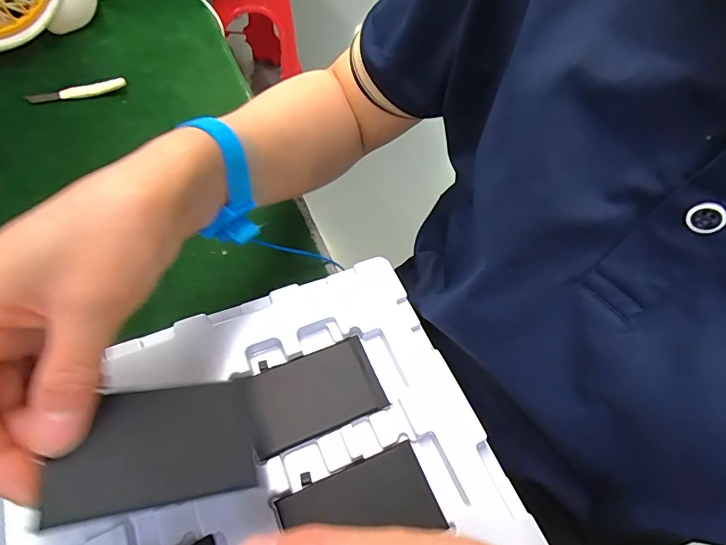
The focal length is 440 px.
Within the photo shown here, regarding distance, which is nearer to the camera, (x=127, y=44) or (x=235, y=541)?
(x=235, y=541)

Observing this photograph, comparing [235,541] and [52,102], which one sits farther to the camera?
[52,102]

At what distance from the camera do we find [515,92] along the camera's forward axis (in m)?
0.203

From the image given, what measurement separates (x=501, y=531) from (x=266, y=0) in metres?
1.452

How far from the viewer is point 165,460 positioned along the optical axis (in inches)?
7.13

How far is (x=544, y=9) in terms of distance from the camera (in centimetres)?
18.8

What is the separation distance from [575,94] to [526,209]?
4.9 centimetres

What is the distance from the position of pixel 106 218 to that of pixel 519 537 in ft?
0.820

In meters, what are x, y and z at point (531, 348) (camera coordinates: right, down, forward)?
(0.083, 0.037, 0.218)

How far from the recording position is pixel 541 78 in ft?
0.617

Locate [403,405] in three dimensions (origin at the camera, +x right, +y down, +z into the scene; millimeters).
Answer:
(24, 80, 269)

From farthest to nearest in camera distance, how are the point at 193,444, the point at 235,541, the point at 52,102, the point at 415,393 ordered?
1. the point at 52,102
2. the point at 415,393
3. the point at 235,541
4. the point at 193,444

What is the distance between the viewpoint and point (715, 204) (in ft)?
0.507

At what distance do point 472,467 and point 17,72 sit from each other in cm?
53.3

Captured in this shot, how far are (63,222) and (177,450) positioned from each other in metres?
0.102

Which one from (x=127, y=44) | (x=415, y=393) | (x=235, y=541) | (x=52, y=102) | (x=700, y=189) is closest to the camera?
(x=700, y=189)

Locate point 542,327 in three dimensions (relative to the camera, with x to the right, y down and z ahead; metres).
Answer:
(0.085, 0.026, 0.212)

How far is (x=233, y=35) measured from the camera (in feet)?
5.148

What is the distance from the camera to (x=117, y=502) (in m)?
0.168

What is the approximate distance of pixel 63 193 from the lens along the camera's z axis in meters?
0.178

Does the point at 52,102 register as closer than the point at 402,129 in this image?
No

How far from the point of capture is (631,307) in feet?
0.618

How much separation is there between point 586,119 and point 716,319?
3.54 inches
